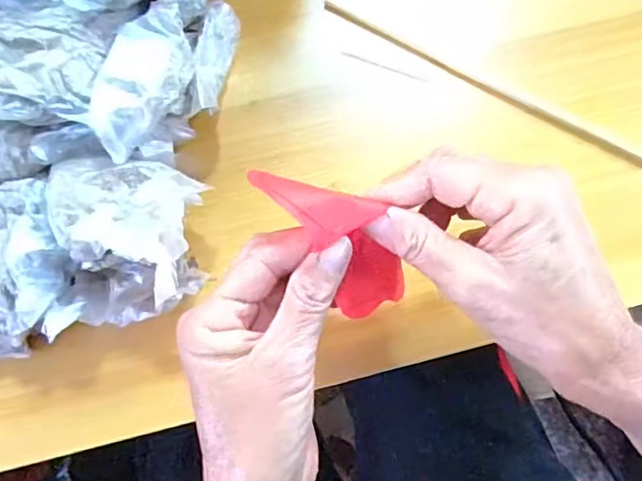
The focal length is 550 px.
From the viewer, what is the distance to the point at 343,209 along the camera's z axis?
234 mm

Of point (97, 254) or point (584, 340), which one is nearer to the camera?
point (584, 340)

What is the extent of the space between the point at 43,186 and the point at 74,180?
0.071 ft

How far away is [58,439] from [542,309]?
0.881ft

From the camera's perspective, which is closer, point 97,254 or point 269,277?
point 269,277

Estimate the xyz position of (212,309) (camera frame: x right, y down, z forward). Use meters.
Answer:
(-0.046, 0.030, 0.238)

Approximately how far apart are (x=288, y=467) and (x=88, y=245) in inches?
5.76

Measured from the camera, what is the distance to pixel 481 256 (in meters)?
0.22

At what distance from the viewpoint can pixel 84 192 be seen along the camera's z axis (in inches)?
11.12

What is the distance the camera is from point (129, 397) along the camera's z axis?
0.32 m

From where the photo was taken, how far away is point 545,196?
0.21 meters

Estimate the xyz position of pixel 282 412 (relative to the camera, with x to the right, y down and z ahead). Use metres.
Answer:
(-0.015, 0.069, 0.222)

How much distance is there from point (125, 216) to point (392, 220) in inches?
5.45

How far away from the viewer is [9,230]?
0.29m

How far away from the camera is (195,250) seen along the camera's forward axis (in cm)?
32.9

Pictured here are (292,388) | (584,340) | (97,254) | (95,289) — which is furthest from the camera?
(95,289)

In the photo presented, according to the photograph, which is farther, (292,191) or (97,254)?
(97,254)

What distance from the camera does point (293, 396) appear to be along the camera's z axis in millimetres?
225

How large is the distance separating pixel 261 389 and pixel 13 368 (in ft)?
0.60

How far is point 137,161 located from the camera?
0.30 meters

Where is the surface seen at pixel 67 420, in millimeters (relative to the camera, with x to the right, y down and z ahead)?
(-142, 101, 316)

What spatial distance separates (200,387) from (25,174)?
159 millimetres

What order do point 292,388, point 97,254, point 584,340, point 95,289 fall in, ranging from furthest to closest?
point 95,289, point 97,254, point 292,388, point 584,340
